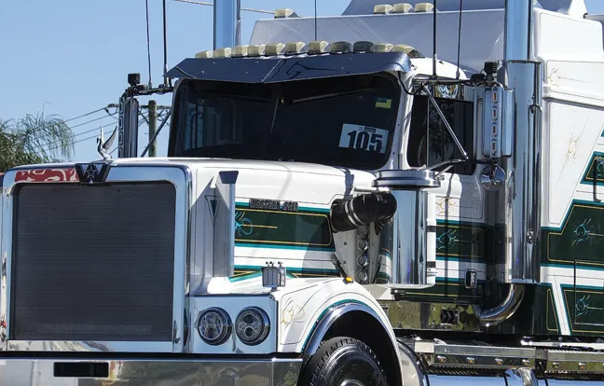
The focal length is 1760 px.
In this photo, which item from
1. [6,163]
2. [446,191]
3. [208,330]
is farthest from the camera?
[6,163]

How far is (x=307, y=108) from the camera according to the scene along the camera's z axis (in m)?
12.4

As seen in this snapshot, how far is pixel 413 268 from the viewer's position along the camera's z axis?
11.8 meters

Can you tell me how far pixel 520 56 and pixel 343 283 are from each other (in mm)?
2738

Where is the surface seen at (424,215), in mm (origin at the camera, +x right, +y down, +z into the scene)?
(826, 154, 11825)

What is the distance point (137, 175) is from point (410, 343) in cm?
229

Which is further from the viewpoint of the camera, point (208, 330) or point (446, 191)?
point (446, 191)

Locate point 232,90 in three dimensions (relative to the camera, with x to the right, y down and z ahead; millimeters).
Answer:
(-502, -739, 12743)

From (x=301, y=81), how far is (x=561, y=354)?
9.39ft

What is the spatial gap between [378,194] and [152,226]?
166 cm

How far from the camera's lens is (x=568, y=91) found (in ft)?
44.3

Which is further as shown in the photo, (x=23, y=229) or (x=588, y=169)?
(x=588, y=169)

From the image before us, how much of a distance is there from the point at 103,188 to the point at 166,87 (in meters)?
2.30

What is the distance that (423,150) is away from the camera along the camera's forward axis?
12.4 metres

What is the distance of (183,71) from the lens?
13.0 m

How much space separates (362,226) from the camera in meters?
11.7

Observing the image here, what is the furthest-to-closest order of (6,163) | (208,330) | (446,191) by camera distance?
(6,163) → (446,191) → (208,330)

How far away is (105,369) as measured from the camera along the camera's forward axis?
416 inches

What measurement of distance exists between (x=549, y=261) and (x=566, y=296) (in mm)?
405

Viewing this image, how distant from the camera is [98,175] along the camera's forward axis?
430 inches

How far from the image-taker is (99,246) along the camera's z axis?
10.9 meters

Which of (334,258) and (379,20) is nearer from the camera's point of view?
(334,258)

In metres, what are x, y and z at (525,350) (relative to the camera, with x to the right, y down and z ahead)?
(1.62, 1.14, 12.75)
